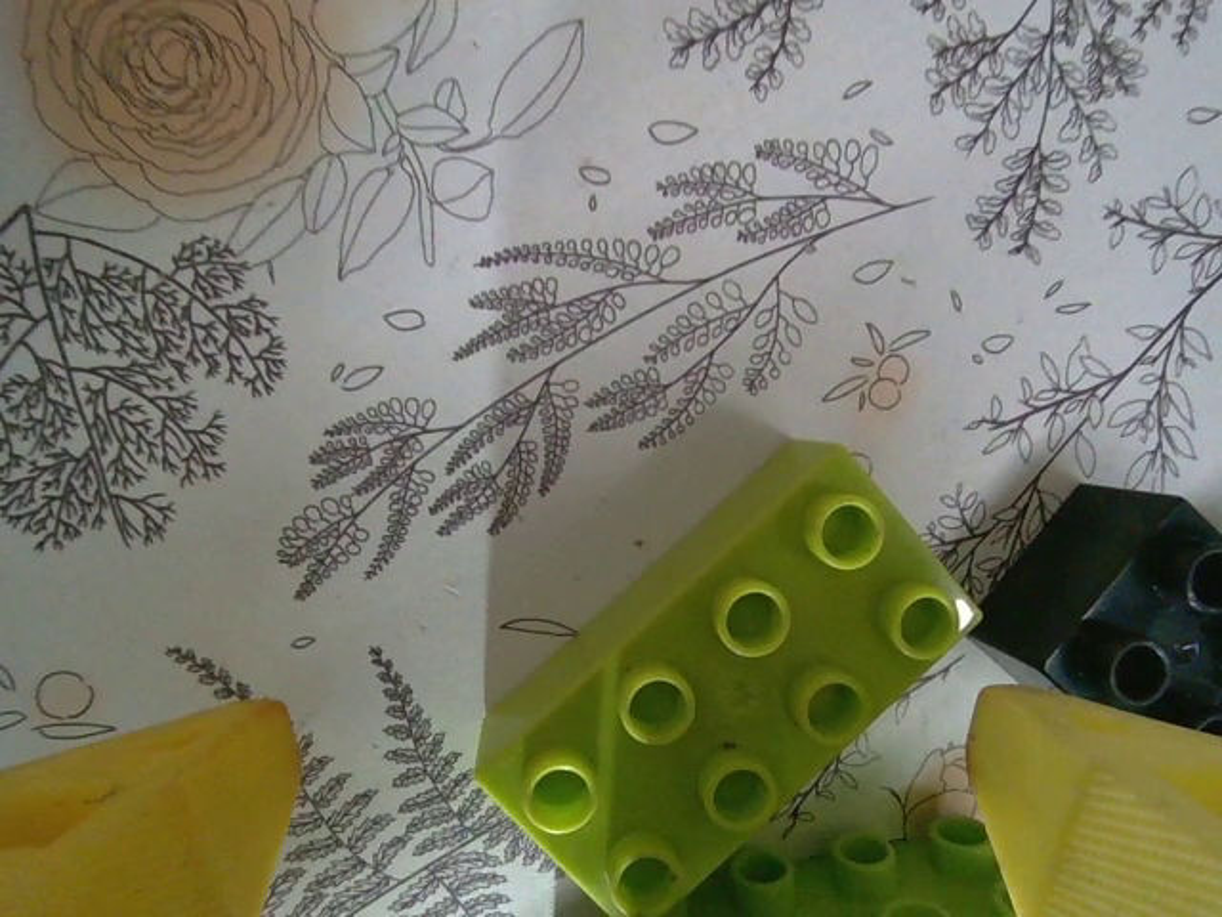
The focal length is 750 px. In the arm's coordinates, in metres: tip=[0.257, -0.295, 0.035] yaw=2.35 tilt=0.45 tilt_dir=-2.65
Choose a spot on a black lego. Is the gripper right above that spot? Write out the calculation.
Black lego: pixel (1125, 612)
Going straight down, the gripper lands at: (631, 732)
Error right in the image ≈ 0.069 m
Error up in the image ≈ 0.012 m
Image right, in the arm's axes = (cos(yaw), sin(yaw)) = (cos(2.35), sin(2.35)) = (-0.703, 0.711)
Image up, in the arm's axes = (-sin(yaw), cos(yaw)) = (-0.711, -0.703)
Move = error right × image right + error up × image up = 0.069 × (-0.703, 0.711) + 0.012 × (-0.711, -0.703) = (-0.057, 0.041) m
New position = tip + move = (0.257, -0.295) + (-0.057, 0.041) = (0.200, -0.254) m
Length of the move = √((-0.057)² + 0.041²) = 0.070 m
Lined up (within 0.02 m)? 0.070 ≥ 0.02, so no
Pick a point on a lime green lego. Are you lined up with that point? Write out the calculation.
Lime green lego: pixel (736, 688)
Going straight down, the gripper lands at: (631, 732)
Error right in the image ≈ 0.013 m
Error up in the image ≈ 0.005 m
Image right, in the arm's axes = (cos(yaw), sin(yaw)) = (cos(2.35), sin(2.35)) = (-0.703, 0.711)
Image up, in the arm's axes = (-sin(yaw), cos(yaw)) = (-0.711, -0.703)
Move = error right × image right + error up × image up = 0.013 × (-0.703, 0.711) + 0.005 × (-0.711, -0.703) = (-0.013, 0.006) m
New position = tip + move = (0.257, -0.295) + (-0.013, 0.006) = (0.244, -0.289) m
Length of the move = √((-0.013)² + 0.006²) = 0.014 m
Lined up (within 0.02 m)? 0.014 < 0.02, so yes
